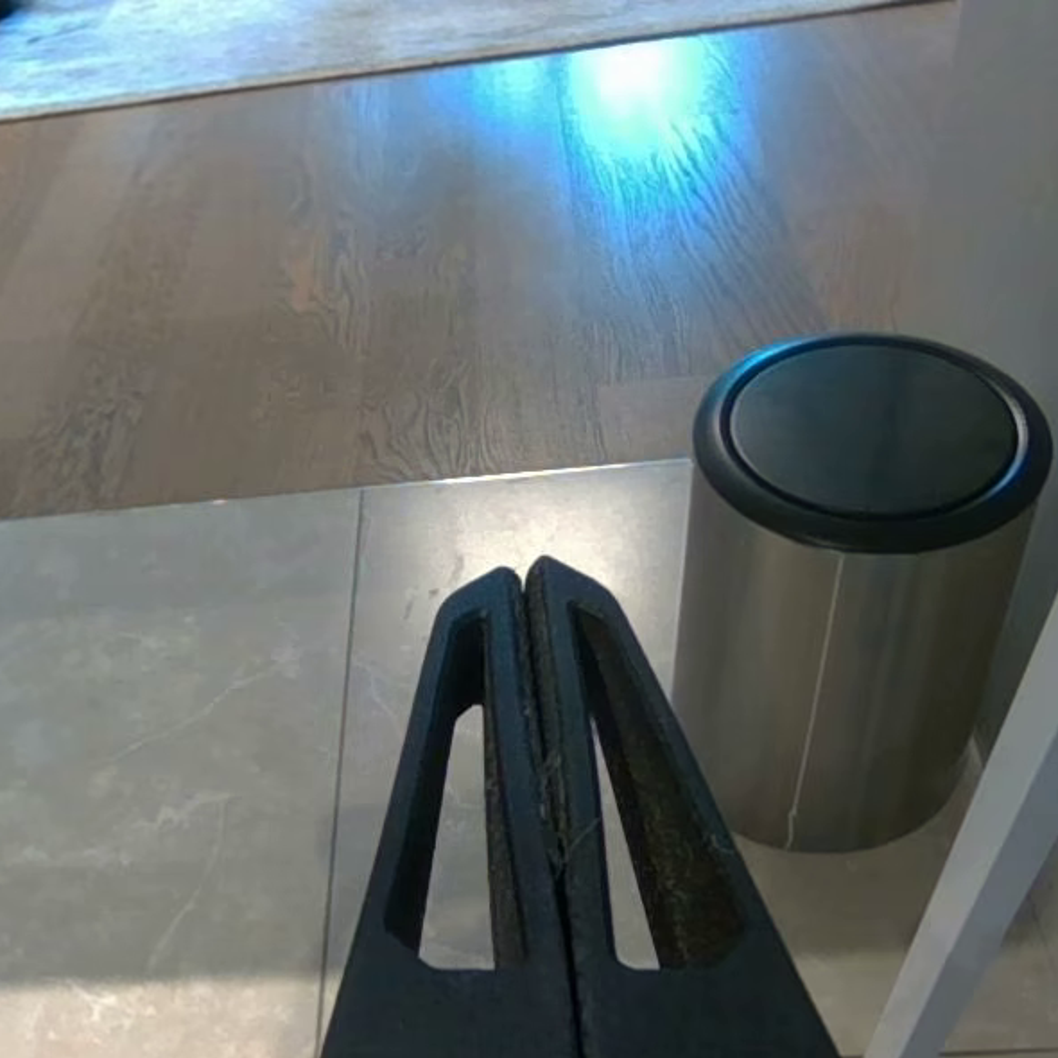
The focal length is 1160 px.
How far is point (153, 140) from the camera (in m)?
1.703
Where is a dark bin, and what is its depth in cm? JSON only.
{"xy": [861, 572], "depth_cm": 64.0}
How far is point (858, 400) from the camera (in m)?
0.702
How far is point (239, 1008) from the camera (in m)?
0.805
